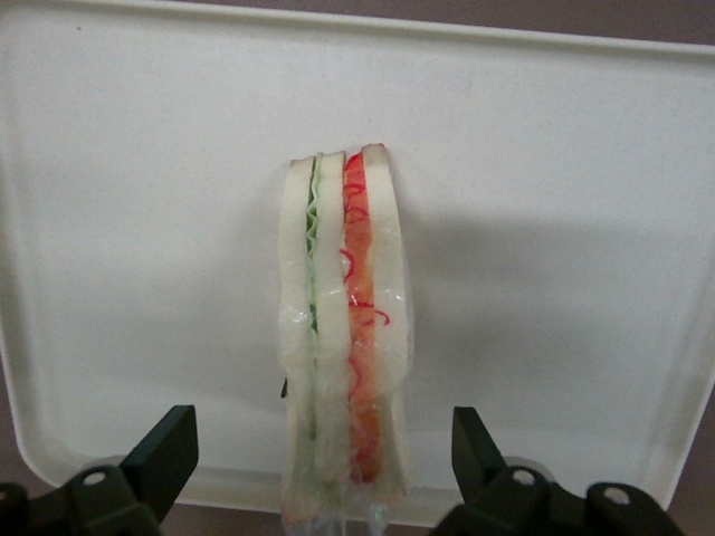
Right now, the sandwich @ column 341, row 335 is 1.3 in from the gripper tips.
